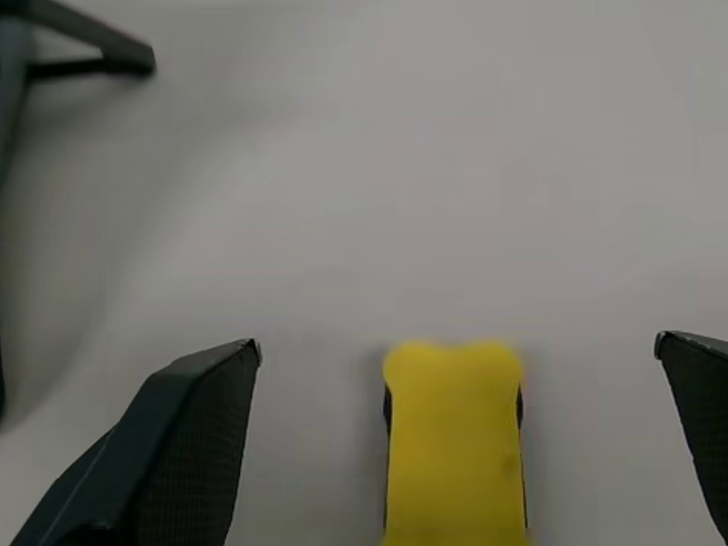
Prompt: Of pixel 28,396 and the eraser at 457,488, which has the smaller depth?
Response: The eraser at 457,488.

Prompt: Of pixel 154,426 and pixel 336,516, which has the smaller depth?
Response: Pixel 154,426.

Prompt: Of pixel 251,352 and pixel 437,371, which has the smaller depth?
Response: Pixel 251,352.

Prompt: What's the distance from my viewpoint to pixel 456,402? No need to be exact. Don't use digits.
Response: Fourteen centimetres.

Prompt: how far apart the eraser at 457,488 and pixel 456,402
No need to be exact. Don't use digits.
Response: Two centimetres.

